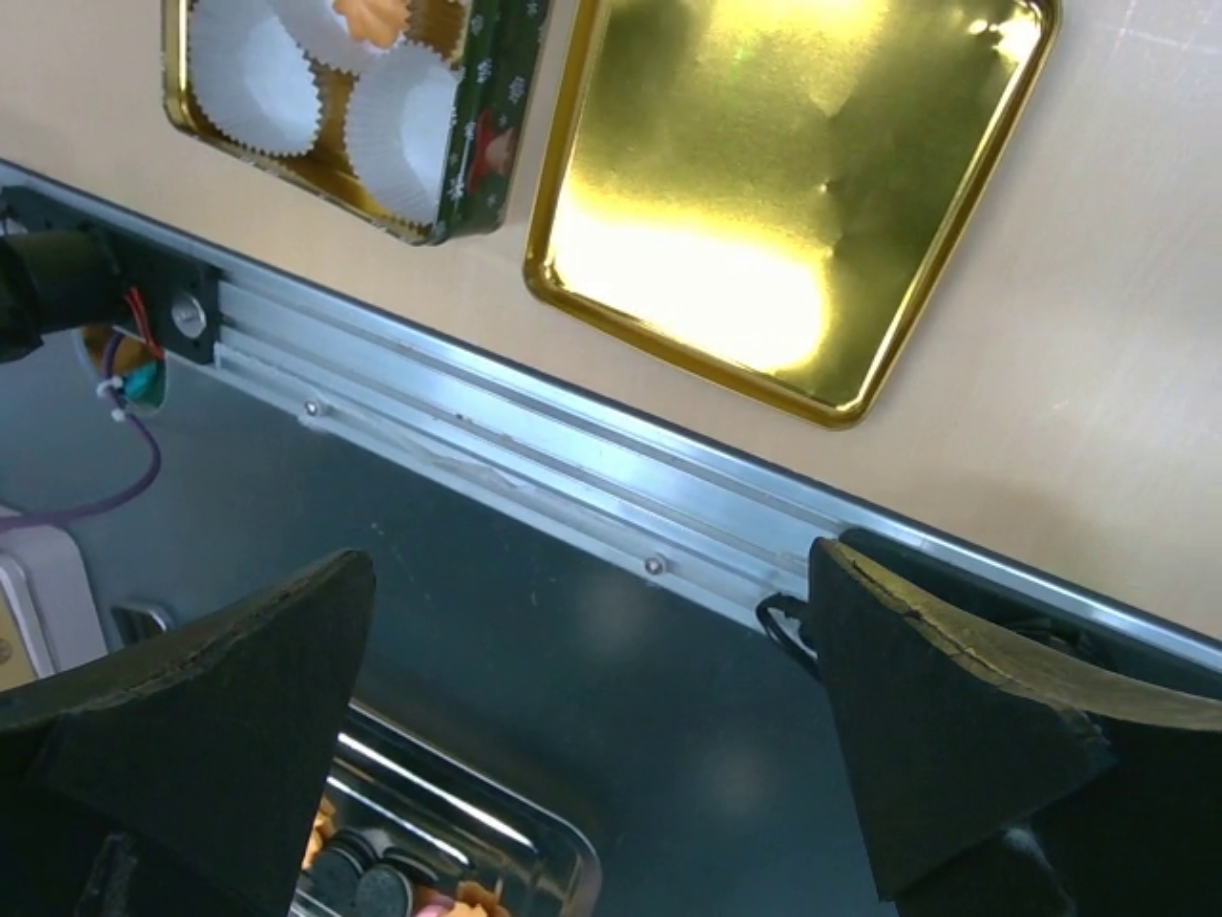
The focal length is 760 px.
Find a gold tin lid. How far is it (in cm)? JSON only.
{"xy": [783, 191], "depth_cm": 30.9}
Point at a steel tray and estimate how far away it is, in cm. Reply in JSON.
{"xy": [440, 860], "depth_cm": 53.7}
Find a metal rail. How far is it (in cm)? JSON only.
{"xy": [573, 478], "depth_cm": 41.1}
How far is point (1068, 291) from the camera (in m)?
0.280
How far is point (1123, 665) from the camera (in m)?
0.316
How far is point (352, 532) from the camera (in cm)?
50.5
